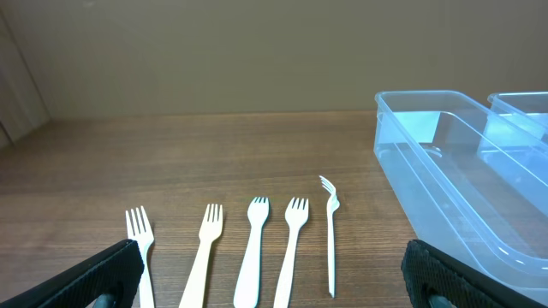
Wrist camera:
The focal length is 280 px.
Input: distance gripper fingertips→the thin white utensil at pixel (246, 294)? Answer in a sentence.
Output: The gap is 191 mm.
Input: Relative to where the hand is now, is the white fork at pixel (139, 233) left or right? Tell me briefly.
Output: Left, no doubt.
Input: How far from the camera would you say the white fork at pixel (139, 233) is? Tell me briefly.
Output: About 329 mm.
